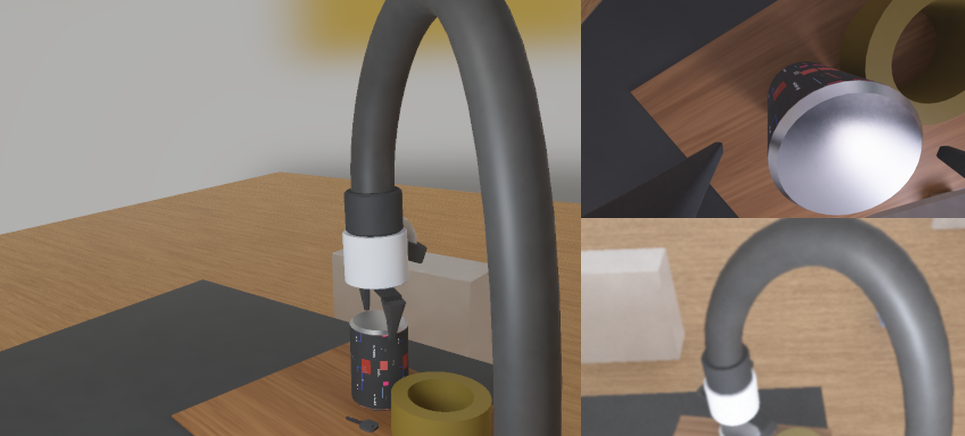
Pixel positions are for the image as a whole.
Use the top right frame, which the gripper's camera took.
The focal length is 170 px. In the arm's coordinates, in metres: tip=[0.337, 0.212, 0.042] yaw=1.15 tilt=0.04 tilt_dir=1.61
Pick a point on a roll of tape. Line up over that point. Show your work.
Roll of tape: pixel (881, 40)
Where the gripper would land: (798, 97)
Gap right in the picture ≈ 0.047 m
Gap up in the picture ≈ 0.054 m
Picture right, in the arm's axes = (cos(yaw), sin(yaw)) = (cos(1.15), sin(1.15)) = (0.408, 0.913)
Picture up, in the arm's axes = (-sin(yaw), cos(yaw)) = (-0.913, 0.408)
Move = gap right · picture right + gap up · picture up = 0.047 · (0.408, 0.913) + 0.054 · (-0.913, 0.408) = (-0.030, 0.065) m
Target = tip + move = (0.337, 0.212) + (-0.030, 0.065) = (0.307, 0.277) m
Length of the move = √((-0.030)² + 0.065²) = 0.072 m
Already lined up (within 0.02 m)? 0.072 ≥ 0.02, so no
